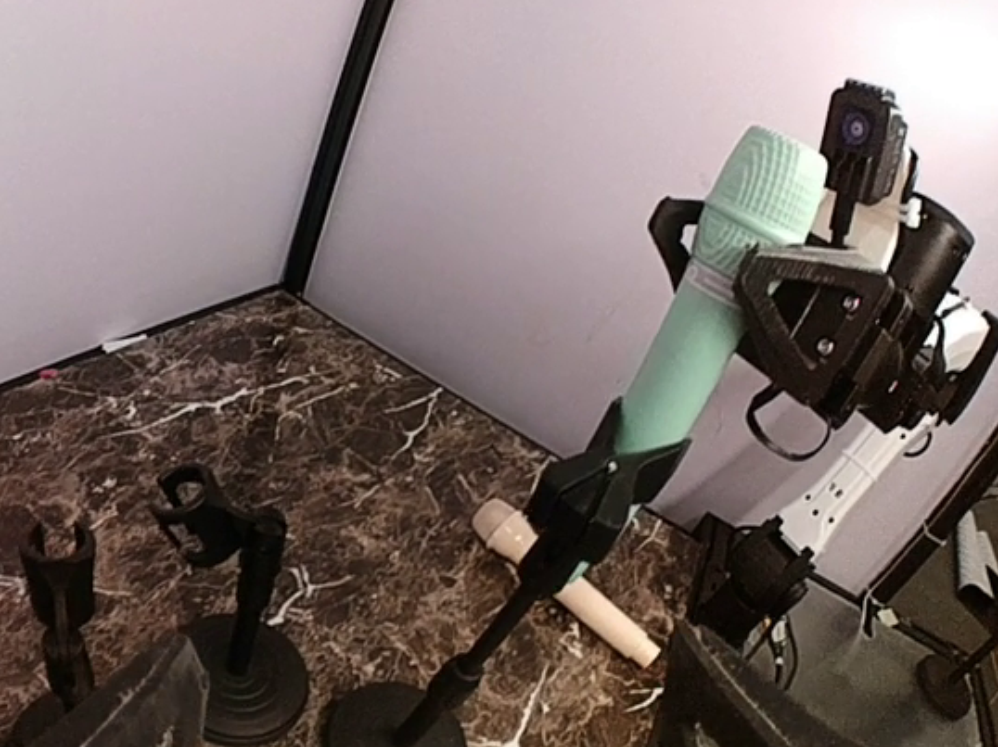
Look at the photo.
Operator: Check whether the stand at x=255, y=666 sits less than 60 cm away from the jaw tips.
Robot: Yes
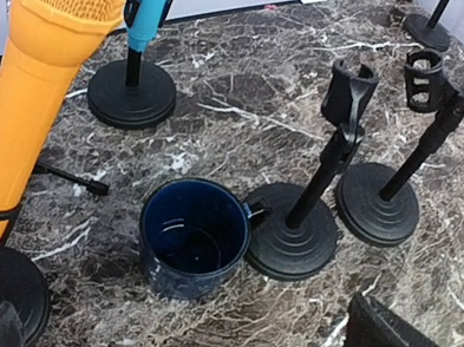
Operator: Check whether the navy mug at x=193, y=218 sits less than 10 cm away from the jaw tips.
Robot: No
